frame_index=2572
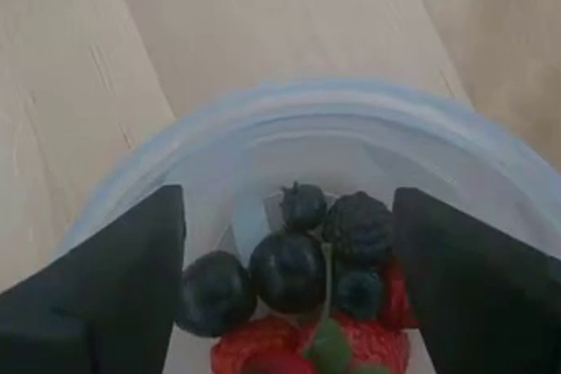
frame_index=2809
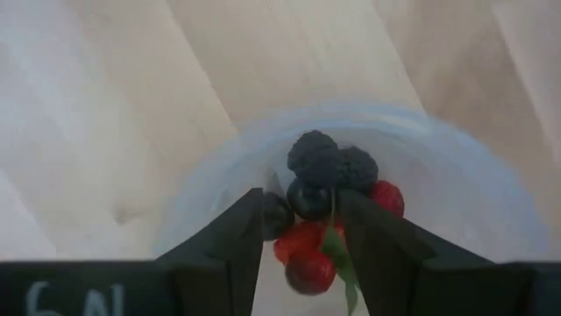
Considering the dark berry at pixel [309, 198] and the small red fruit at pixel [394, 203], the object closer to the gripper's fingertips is the dark berry.
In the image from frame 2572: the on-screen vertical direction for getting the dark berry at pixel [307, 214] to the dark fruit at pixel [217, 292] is down
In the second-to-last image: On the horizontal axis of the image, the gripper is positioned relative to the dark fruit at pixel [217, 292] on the right.
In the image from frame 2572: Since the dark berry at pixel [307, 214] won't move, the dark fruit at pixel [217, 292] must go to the right in the image to meet it.
